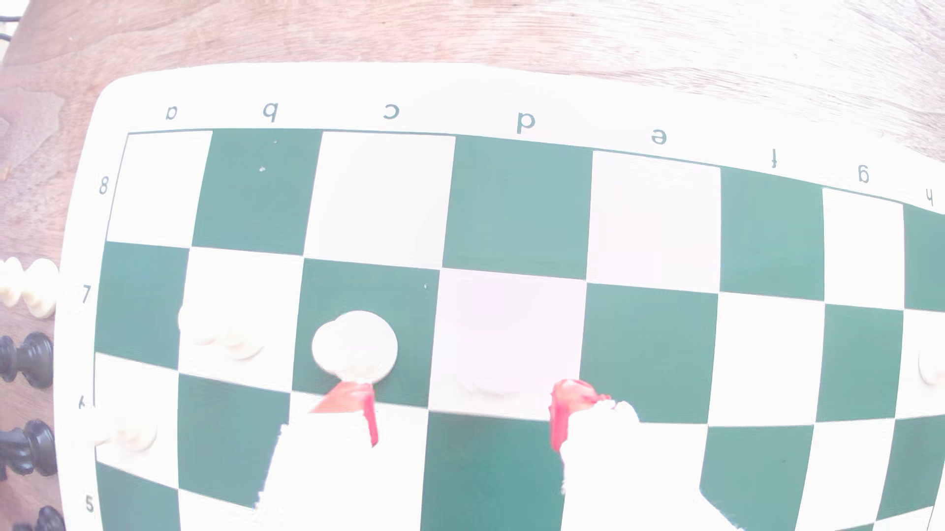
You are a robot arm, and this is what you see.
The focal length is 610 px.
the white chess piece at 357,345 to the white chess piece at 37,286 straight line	12.2 cm
